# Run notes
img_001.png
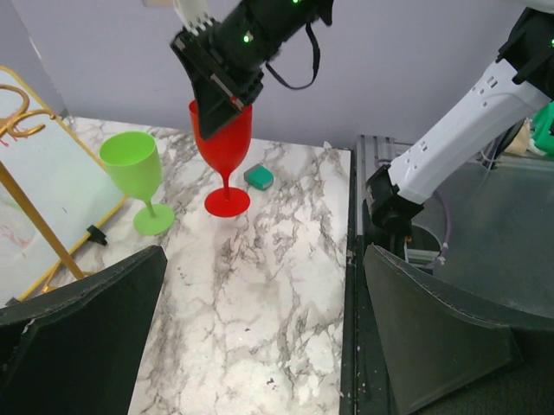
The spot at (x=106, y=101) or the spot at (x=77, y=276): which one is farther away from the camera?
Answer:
spot at (x=106, y=101)
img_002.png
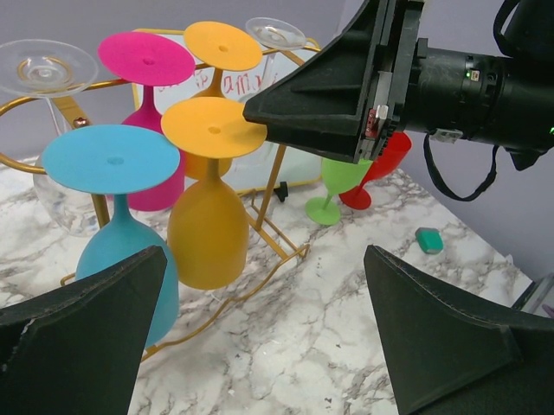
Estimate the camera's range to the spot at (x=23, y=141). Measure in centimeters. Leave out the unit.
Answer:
60
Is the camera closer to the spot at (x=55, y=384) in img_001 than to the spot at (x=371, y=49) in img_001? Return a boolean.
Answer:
true
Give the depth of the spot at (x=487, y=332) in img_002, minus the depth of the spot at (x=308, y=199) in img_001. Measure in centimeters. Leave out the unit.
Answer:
-61
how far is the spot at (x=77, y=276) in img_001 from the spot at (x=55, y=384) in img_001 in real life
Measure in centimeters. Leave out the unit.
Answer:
41
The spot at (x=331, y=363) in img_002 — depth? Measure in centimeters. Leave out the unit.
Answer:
49
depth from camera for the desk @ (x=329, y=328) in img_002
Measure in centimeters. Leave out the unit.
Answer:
53
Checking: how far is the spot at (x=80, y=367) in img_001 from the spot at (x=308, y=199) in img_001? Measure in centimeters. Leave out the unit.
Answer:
60
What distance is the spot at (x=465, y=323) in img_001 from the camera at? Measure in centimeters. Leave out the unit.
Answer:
7
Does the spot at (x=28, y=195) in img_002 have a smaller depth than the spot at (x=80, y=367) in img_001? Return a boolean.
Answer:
false
